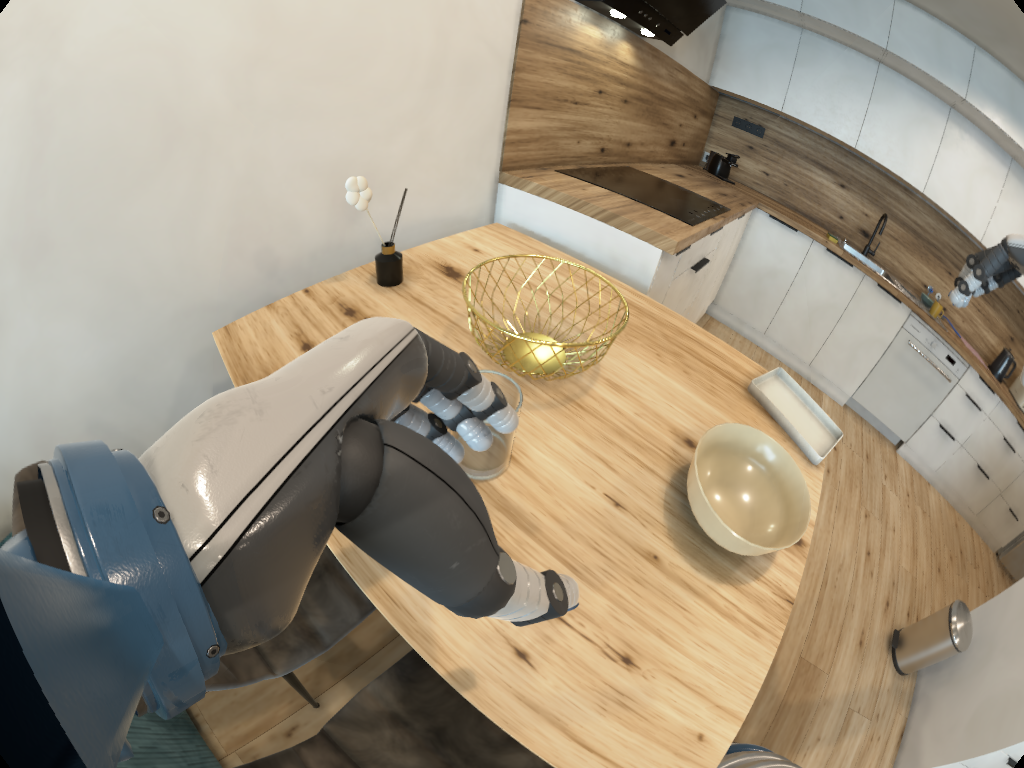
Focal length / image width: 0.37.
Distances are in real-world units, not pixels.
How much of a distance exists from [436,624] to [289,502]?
35.2 centimetres

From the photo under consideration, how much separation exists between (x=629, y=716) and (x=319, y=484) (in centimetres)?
41.5

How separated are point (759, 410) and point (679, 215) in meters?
0.68

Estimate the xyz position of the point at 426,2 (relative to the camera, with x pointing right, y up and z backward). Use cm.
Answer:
(-19.7, 87.8, -54.5)

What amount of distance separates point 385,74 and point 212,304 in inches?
25.26

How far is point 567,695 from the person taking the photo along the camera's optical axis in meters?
0.29

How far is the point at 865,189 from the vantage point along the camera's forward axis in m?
1.55

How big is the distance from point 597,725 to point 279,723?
1017mm

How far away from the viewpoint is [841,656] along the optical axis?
32.48 inches

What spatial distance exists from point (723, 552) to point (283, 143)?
1.05 meters

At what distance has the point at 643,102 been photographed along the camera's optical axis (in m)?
1.38

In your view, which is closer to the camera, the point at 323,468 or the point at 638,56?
the point at 323,468

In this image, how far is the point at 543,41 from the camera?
0.82 metres

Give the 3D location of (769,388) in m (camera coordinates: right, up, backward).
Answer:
(0.553, -0.010, -0.690)

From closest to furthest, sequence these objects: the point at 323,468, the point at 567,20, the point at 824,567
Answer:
the point at 323,468
the point at 567,20
the point at 824,567

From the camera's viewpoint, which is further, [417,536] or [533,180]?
[533,180]

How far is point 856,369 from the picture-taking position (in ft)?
5.79

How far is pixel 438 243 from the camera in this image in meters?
0.95

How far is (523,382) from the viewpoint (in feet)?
2.01

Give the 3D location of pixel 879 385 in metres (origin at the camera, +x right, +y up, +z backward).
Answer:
(2.407, -0.010, -1.669)

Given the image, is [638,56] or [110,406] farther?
[638,56]

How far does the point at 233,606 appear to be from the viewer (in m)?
0.05

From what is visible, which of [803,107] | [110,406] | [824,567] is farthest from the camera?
[803,107]
